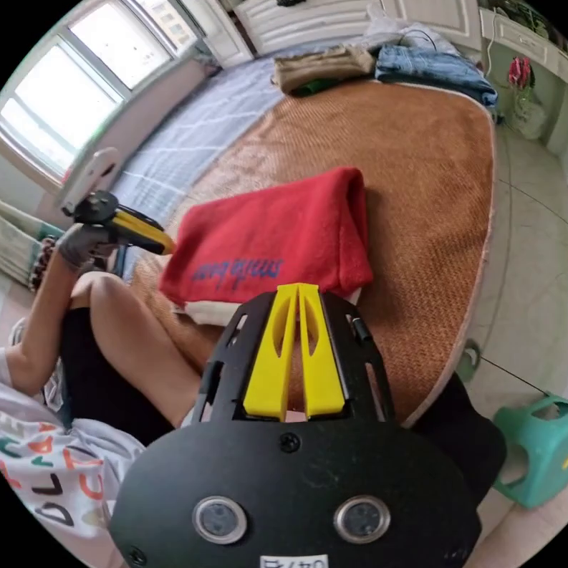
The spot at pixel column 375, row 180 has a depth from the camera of 271 millimeters.
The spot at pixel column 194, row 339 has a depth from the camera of 309 millimeters.
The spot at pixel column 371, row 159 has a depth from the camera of 290 millimeters.
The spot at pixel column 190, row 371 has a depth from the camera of 275 millimeters.
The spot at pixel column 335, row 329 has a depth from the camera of 85 millimeters.
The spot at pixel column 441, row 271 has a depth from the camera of 192 millimeters.
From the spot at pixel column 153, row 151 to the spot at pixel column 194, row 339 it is 1249 millimeters.
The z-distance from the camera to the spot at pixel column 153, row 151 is 921 millimeters.
